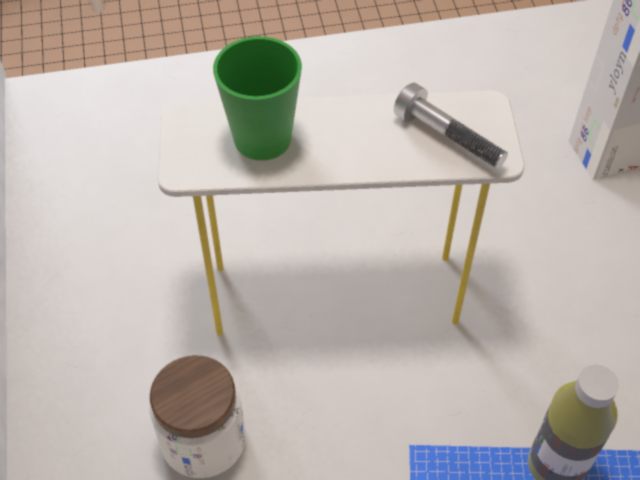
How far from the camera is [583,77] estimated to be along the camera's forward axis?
1135 mm

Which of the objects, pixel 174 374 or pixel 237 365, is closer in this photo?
pixel 174 374

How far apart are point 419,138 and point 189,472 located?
0.349 meters

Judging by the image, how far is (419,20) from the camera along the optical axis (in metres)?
2.216

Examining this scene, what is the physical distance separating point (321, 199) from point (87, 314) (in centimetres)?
27.2

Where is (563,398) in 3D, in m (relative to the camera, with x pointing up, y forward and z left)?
(-0.125, 0.753, -0.191)

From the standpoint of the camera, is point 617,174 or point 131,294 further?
point 617,174

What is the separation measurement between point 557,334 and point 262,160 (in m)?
0.362

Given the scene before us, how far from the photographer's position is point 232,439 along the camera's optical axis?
31.98 inches

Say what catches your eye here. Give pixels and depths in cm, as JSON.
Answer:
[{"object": "jar", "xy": [197, 416], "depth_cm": 77.7}, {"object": "bottle", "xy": [575, 426], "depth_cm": 74.6}]

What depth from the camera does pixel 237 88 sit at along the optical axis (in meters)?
0.746

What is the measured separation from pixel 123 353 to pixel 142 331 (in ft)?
0.095

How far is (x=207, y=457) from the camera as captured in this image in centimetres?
80.7

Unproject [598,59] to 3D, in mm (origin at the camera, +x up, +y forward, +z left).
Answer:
(182, 966, -281)

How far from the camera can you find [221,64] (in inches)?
28.15

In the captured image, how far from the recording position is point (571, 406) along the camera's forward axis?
0.743m

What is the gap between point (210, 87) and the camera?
1.126m
